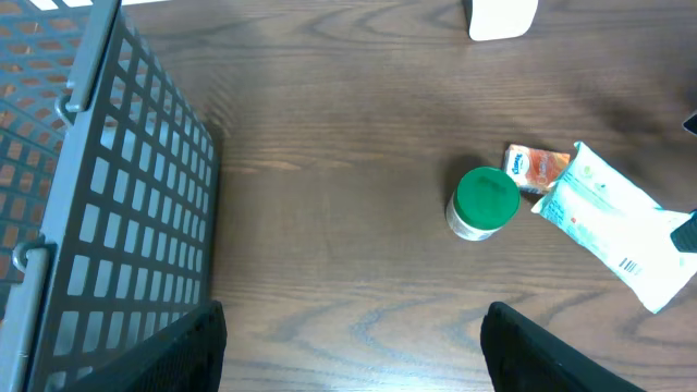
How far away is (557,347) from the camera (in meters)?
0.068

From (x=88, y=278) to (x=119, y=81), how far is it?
15.4cm

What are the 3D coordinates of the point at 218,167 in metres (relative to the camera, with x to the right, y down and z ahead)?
(-0.186, -0.041, 0.494)

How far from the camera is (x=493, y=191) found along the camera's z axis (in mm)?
369

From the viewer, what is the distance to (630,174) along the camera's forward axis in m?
0.451

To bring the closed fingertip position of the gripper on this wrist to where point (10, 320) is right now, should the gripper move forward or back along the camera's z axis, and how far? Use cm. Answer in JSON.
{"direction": "forward", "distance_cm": 8.8}

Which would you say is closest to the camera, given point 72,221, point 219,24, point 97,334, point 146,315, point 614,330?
point 72,221

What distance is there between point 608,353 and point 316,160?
0.421 meters

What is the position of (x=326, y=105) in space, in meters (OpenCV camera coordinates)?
(-0.037, -0.135, 0.524)

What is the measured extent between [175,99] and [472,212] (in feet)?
1.095

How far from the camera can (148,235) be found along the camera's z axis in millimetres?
309

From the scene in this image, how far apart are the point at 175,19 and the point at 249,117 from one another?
25.2cm

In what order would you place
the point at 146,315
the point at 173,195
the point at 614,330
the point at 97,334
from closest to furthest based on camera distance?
the point at 97,334 → the point at 146,315 → the point at 173,195 → the point at 614,330

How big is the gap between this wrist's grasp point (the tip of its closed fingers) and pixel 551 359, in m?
0.049

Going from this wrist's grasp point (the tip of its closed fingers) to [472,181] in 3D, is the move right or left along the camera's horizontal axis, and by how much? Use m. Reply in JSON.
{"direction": "right", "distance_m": 0.129}

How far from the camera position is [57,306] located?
20.1cm

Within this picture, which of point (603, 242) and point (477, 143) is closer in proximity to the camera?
point (603, 242)

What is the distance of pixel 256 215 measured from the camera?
1.579 ft

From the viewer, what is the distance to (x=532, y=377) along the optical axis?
7.3 cm

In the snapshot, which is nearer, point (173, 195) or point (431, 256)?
point (173, 195)

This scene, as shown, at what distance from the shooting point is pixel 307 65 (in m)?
0.549

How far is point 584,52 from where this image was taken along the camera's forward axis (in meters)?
0.511

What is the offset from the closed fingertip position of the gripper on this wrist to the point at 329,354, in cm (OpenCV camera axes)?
(-2.5, 15.4, 32.4)

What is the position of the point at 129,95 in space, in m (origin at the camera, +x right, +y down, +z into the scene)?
(-0.182, -0.083, 0.288)

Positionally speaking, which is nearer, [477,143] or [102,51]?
[102,51]

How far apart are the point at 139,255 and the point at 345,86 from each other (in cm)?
36.1

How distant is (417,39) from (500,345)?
54.2cm
